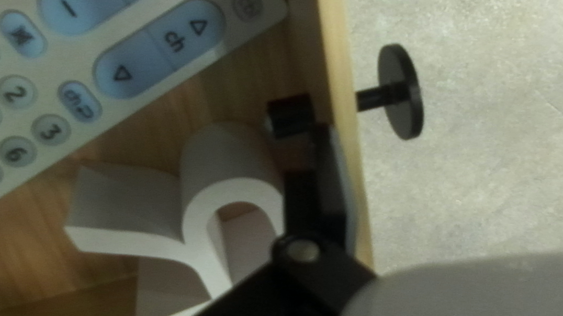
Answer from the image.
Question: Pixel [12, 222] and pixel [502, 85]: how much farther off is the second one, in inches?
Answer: 3.6 inches.

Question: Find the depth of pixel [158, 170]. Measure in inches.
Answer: 8.2 inches.

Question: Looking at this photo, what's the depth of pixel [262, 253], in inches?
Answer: 8.0 inches.

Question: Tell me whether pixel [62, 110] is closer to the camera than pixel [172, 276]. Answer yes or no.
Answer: Yes.

